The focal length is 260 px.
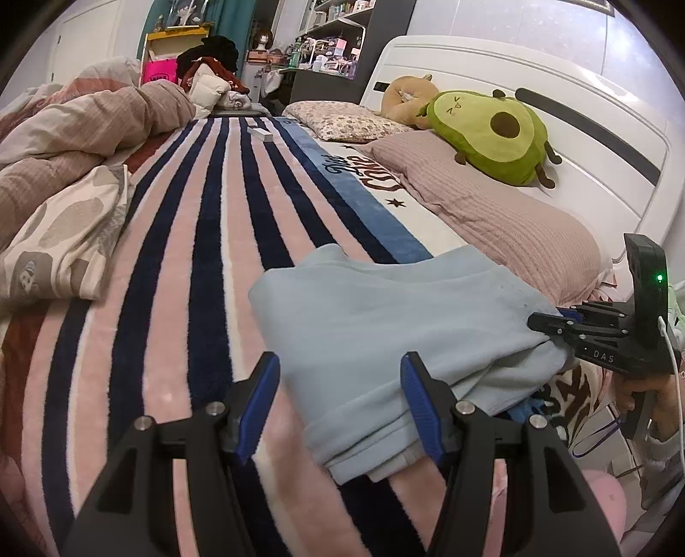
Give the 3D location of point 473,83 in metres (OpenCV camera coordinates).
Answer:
(0.491, -0.758, 0.653)

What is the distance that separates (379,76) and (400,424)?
155.5 cm

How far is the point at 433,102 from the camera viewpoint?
1.973ft

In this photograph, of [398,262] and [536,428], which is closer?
[536,428]

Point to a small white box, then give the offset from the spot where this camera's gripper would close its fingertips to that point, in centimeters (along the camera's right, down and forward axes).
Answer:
(261, 133), offset (-23.8, -50.4, 53.8)

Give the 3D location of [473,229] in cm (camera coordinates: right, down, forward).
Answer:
(22.2, -9.8, 39.2)

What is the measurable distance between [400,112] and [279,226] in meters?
0.858

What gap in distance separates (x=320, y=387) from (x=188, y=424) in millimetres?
76

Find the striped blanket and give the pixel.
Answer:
[179, 266]

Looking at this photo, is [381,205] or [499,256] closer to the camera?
[499,256]

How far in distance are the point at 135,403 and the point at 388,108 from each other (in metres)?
1.204

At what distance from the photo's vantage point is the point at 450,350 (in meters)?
0.168

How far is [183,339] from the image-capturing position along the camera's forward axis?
171mm

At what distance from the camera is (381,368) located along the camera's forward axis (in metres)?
0.143

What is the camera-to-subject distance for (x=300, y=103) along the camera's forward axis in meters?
1.028

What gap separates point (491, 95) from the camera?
609 mm

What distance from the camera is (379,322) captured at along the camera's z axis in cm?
18.3

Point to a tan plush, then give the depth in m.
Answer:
(406,98), 0.846 m

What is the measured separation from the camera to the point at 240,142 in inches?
24.40

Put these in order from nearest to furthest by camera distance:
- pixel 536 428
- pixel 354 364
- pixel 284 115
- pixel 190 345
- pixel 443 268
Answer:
1. pixel 536 428
2. pixel 354 364
3. pixel 190 345
4. pixel 443 268
5. pixel 284 115
